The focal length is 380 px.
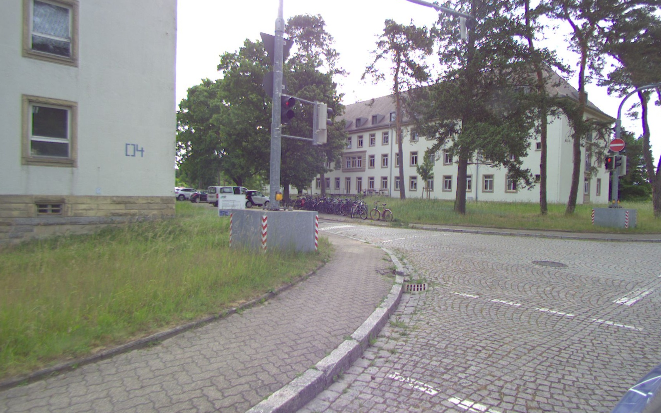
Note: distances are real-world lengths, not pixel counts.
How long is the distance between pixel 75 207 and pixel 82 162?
159 cm

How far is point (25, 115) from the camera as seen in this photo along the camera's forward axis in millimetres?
12822

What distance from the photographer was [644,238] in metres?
15.1

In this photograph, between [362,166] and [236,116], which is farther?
[362,166]

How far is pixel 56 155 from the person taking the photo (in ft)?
52.3

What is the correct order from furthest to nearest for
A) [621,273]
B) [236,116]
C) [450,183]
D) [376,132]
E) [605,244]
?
[376,132]
[450,183]
[236,116]
[605,244]
[621,273]

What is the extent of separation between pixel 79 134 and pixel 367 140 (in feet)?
174

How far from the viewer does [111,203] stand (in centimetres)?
1455

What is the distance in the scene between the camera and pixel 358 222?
786 inches

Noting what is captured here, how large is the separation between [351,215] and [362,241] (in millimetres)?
10929

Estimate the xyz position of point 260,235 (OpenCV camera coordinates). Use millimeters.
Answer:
(-1383, 549, 7635)

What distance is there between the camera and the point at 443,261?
9.17 m

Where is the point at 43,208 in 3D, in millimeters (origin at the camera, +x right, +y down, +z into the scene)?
(-9946, 55, 13370)

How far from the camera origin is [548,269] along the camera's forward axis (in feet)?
26.2

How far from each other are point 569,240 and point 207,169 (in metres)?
43.6

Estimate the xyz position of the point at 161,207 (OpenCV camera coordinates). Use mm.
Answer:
(-6870, 16, 15655)

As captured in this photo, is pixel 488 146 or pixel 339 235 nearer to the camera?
pixel 339 235

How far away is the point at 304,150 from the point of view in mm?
32715

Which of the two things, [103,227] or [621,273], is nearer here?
[621,273]

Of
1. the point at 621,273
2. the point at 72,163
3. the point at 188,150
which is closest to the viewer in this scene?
the point at 621,273

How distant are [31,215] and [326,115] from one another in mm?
11067

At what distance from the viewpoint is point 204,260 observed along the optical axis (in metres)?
6.37

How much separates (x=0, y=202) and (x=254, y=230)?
11248 mm
